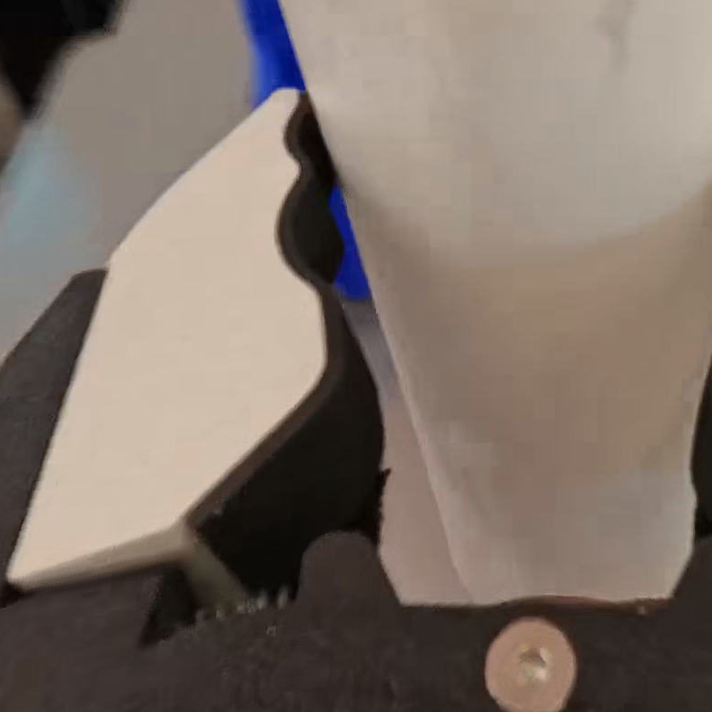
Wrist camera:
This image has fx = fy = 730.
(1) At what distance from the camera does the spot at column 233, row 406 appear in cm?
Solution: 7.9
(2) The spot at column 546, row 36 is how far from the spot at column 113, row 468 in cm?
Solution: 5.9
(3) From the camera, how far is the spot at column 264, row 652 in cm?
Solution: 6.0
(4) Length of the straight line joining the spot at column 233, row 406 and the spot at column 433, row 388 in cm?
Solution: 5.4
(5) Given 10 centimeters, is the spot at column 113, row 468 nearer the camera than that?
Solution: Yes
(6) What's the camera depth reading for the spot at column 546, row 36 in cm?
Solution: 7.2
